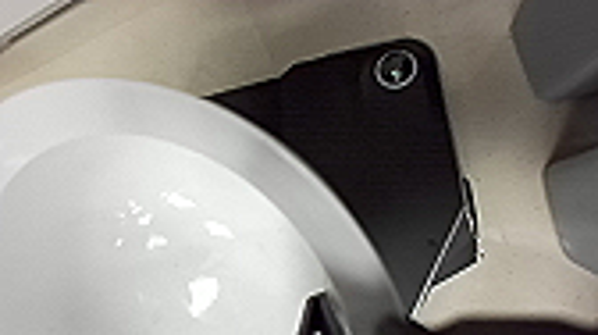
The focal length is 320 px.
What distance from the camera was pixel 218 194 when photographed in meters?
0.170

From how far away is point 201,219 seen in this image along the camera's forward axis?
0.573 ft

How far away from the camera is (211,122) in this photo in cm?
13.3

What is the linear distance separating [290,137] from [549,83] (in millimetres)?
481

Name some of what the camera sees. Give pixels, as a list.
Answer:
- white bowl [158,222]

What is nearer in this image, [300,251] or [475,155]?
[300,251]

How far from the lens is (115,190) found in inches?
6.76

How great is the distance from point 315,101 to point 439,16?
1.029ft

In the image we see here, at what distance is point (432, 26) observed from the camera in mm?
591

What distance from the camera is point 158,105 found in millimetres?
137

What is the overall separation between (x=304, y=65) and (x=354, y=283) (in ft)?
1.365

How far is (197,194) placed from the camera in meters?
0.172

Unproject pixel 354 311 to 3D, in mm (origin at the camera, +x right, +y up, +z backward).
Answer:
(22, -57, -128)

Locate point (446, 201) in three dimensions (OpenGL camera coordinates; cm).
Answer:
(17.6, -4.0, -38.1)

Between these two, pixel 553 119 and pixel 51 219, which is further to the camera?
pixel 553 119

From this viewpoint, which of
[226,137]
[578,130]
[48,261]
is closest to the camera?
[226,137]

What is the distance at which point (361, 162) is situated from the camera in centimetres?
42.4

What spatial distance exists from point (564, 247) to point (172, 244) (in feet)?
2.272
